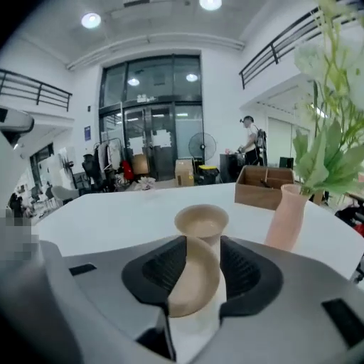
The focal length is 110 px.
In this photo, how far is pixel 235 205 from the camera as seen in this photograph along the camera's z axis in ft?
1.141

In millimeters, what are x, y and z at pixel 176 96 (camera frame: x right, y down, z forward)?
(-275, -2823, 3077)

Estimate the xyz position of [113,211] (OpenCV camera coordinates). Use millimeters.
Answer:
(-286, 117, 420)

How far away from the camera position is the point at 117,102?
315.2 cm

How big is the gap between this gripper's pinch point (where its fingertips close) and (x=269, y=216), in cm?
28.9

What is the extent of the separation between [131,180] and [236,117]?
14.030 feet

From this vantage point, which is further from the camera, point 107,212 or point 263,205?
point 107,212

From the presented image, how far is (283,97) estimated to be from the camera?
1.880 m

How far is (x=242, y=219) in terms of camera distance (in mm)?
271

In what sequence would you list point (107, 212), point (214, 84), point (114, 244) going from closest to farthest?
point (114, 244) < point (107, 212) < point (214, 84)

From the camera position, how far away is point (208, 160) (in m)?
3.449

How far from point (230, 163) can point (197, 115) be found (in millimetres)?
2021

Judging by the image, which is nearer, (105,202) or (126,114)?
(105,202)

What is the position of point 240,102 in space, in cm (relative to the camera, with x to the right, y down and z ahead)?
(184.6, -273.4, 284.0)

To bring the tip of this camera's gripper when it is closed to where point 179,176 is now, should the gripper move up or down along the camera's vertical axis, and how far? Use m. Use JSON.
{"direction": "up", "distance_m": 0.219}

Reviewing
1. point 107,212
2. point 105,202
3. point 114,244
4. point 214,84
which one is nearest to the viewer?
point 114,244

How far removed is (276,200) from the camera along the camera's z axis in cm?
25.0

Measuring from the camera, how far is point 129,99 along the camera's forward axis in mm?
3143

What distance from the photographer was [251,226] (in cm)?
23.6

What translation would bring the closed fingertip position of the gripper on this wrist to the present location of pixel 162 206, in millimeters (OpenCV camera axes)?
(-90, 40, 314)

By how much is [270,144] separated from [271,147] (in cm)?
9.8

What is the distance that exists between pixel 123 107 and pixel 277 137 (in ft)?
19.732

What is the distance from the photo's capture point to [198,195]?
0.467 meters

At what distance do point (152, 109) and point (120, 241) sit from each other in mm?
4018

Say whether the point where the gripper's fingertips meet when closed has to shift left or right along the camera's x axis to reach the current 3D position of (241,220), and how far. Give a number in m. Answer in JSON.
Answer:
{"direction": "right", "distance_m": 0.158}

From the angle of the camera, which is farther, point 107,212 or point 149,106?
point 149,106

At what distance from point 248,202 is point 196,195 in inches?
8.50
